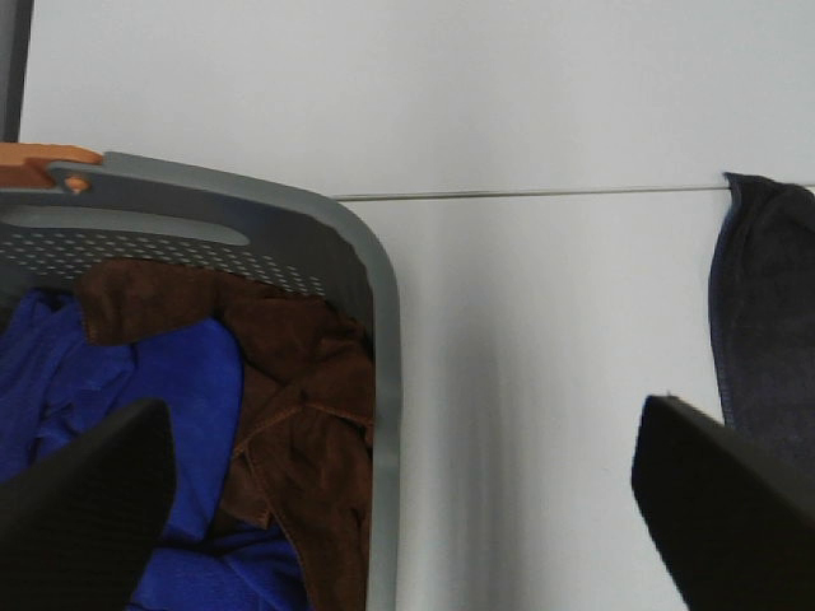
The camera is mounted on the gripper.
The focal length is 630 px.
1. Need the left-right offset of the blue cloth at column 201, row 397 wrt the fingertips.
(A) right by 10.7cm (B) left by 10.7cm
(B) left by 10.7cm
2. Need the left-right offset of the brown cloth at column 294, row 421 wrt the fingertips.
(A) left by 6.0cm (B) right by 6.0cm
(A) left by 6.0cm
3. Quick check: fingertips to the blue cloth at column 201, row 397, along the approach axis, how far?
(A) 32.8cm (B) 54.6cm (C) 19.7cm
(C) 19.7cm
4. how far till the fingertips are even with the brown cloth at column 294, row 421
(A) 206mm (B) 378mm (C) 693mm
(A) 206mm
